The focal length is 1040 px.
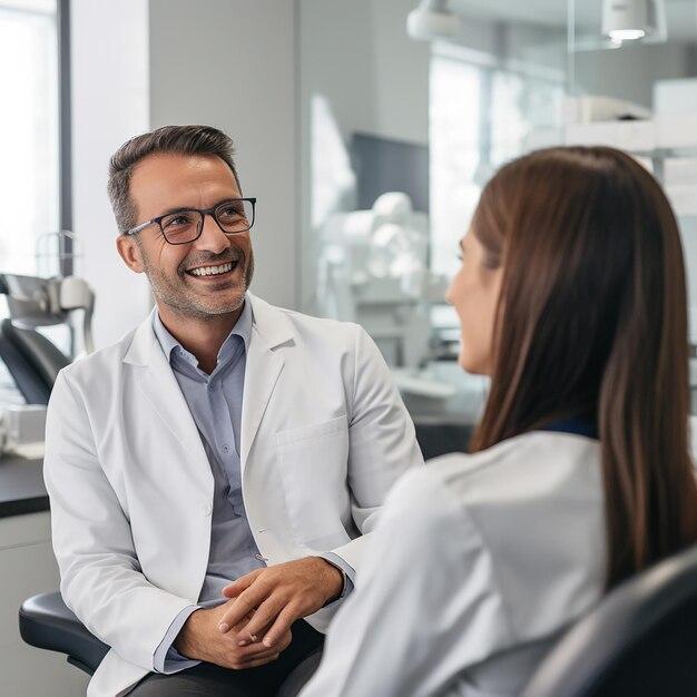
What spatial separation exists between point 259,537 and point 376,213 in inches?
96.0

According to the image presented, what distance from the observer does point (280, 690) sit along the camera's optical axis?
4.74 ft

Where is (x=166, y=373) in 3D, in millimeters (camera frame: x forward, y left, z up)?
(1590, 278, -38)

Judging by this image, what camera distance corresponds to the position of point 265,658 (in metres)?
1.37

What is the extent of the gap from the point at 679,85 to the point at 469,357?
2.42 meters

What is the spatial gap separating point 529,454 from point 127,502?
891 mm

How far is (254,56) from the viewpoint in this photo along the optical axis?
3846 mm

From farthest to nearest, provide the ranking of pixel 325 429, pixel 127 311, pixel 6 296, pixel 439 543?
1. pixel 127 311
2. pixel 6 296
3. pixel 325 429
4. pixel 439 543

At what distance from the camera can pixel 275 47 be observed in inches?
154

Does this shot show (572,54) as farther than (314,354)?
Yes

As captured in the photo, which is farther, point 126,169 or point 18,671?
point 18,671

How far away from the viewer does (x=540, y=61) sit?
3338 mm

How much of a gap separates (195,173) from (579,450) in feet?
3.25

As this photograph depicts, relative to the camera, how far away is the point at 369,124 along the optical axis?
3.82 metres

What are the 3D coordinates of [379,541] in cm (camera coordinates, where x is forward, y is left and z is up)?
(77, -2, -14)

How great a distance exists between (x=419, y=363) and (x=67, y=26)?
1757 millimetres

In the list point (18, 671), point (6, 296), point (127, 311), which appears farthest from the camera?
point (127, 311)

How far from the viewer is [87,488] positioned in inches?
60.7

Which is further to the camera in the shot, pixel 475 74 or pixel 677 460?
pixel 475 74

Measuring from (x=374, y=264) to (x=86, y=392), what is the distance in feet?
7.49

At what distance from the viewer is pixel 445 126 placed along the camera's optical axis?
3582 mm

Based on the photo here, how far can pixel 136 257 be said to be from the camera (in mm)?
1730

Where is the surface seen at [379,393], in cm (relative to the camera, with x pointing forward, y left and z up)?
(165, -5, -7)
